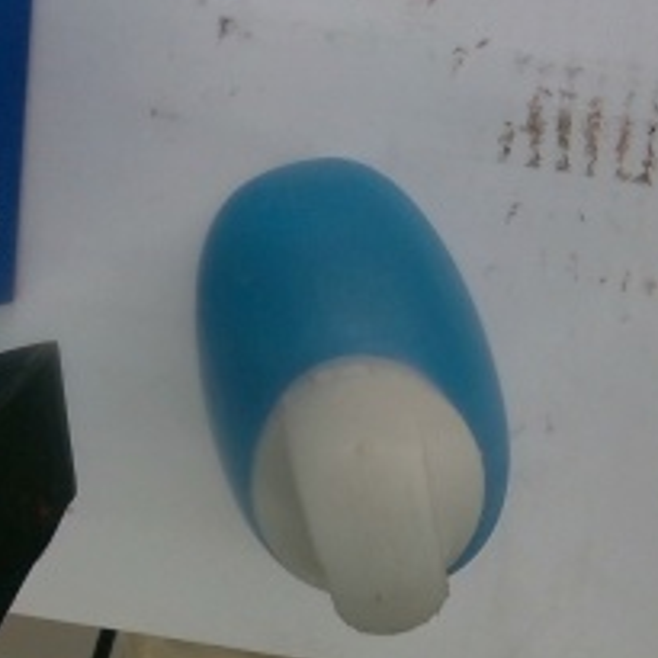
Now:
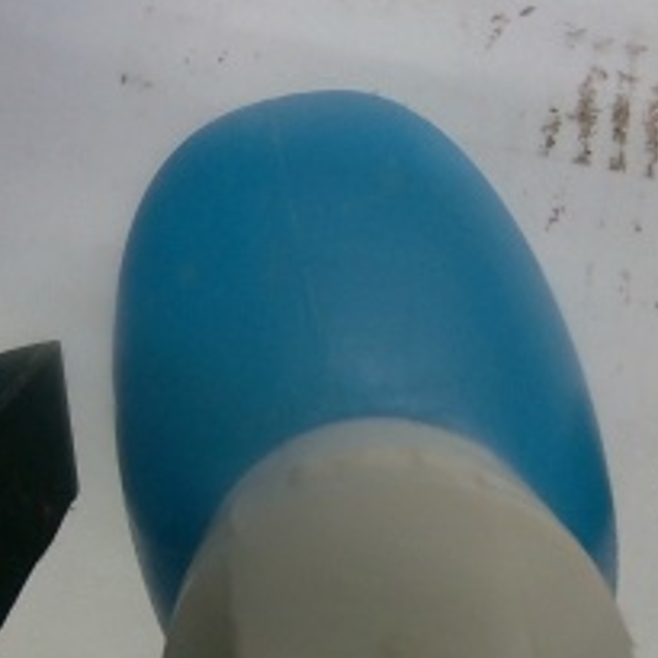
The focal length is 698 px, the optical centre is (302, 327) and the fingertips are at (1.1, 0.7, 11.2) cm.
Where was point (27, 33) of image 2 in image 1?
[73, 78]
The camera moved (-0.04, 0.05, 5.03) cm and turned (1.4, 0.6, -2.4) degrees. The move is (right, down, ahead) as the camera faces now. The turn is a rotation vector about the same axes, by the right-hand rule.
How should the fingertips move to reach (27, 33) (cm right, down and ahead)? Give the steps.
Same point in image 1: (73, 78)
Lens distortion: small
Without the rotation = (73, 78) rotated by (-1.4, -0.6, 2.4) degrees = (77, 87)
Parallax in y = 87 − 33 = 54 px
Pixels from centre = 87 − 327 = -240 px
Depth = (focal length × move down − pixels from centre × move ahead) ÷ parallax = (698 × 0.05 − (-240) × 5.03) ÷ 54 = (34.9 − (-1207.2)) ÷ 54 = 1242.1 ÷ 54 = 23.0 cm
Right of the camera = (x − centre x) × depth ÷ focal length = (27 − 302) × 23.0 ÷ 698 = -9.1 cm
Down from the camera = (y − centre y) × depth ÷ focal length = (33 − 327) × 23.0 ÷ 698 = -9.7 cm
Offset = (right, down, depth) − fingertips = (-9.1, -9.7, 23.0) − (1.1, 0.7, 11.2) = (-10.2, -10.4, 11.8) cm
Would the fingertips close on that exact spot? no
